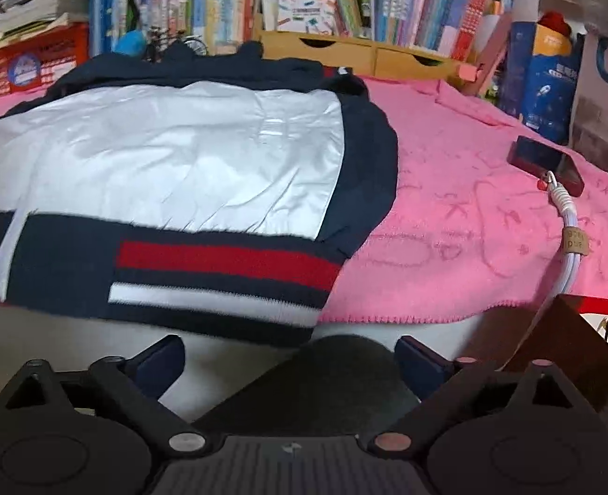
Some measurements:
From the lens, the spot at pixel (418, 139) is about 29.7 cm away.
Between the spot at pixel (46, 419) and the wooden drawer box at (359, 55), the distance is 74.5 cm.
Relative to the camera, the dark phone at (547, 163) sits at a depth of 27.3 cm.
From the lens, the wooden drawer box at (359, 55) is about 63.7 cm away.
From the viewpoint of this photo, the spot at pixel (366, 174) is 19.0 cm away.
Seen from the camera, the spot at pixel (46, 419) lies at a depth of 5.0 cm.
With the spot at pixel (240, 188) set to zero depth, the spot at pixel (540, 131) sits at 29.6 cm.
